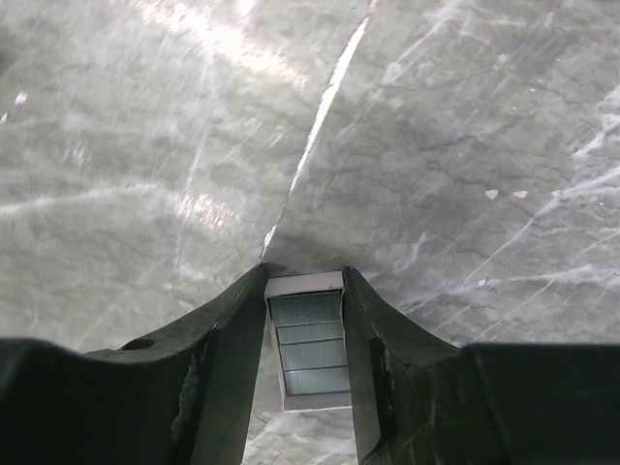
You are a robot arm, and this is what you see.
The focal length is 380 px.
From the camera's viewpoint, the farther of point (211, 423) and point (161, 162) is point (161, 162).
In this image, the depth of point (381, 67) is roughly 0.13 m.
As the crow flies, point (169, 220) to point (161, 162) is 0.02 m.
